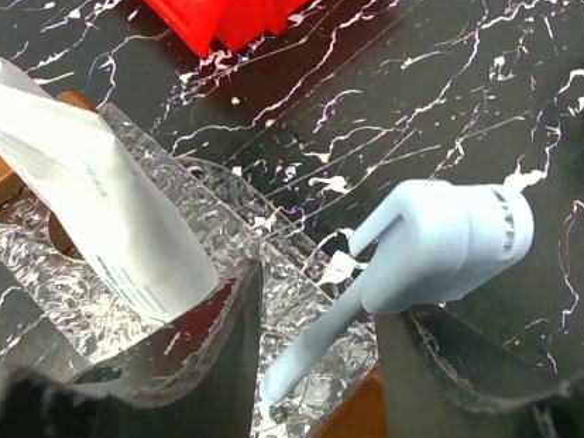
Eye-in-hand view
Point (447, 133) has a depth from the camera of 0.31 metres.
Point (153, 210) has a depth from the camera of 0.13 metres.
Point (459, 306) has a depth from the camera of 0.27 metres.
Point (412, 23) has a depth from the camera of 0.35 metres.
Point (258, 417) has a depth from the camera of 0.19 metres.
Point (548, 275) has a depth from the camera of 0.27 metres.
Relative to the camera, point (382, 279) sits at a depth of 0.10 metres.
